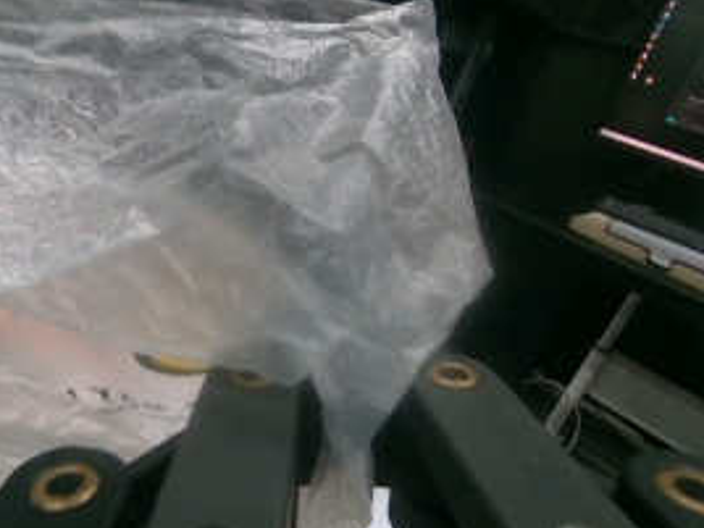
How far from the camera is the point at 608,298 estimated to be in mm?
1562

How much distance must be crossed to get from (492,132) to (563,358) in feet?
2.567

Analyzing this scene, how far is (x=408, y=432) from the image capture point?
0.246 feet

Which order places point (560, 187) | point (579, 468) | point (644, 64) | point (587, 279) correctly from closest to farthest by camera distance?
point (579, 468)
point (644, 64)
point (587, 279)
point (560, 187)

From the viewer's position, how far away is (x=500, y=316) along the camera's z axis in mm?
1859

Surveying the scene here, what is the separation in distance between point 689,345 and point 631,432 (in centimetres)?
34.2

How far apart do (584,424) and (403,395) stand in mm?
1800

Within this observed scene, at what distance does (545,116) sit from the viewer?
1847 mm

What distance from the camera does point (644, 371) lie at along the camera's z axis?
5.038 feet

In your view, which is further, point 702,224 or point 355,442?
point 702,224

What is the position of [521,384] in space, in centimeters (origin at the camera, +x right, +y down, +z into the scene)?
(49.5, 36.0, 177.9)

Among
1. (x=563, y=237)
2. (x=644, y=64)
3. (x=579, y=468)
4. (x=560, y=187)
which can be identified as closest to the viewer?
(x=579, y=468)

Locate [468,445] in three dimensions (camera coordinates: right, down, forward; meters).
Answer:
(0.012, 0.019, 0.063)

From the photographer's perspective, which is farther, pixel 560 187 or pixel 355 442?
pixel 560 187

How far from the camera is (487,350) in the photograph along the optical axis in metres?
1.897

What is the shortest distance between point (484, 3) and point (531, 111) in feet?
1.228

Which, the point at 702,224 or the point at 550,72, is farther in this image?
the point at 550,72

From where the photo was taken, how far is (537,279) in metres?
1.747

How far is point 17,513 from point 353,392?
42mm

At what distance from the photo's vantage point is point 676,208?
1512 millimetres

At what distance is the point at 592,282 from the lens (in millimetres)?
1601

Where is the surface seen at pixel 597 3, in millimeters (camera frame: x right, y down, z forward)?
(709, -763, 1780)
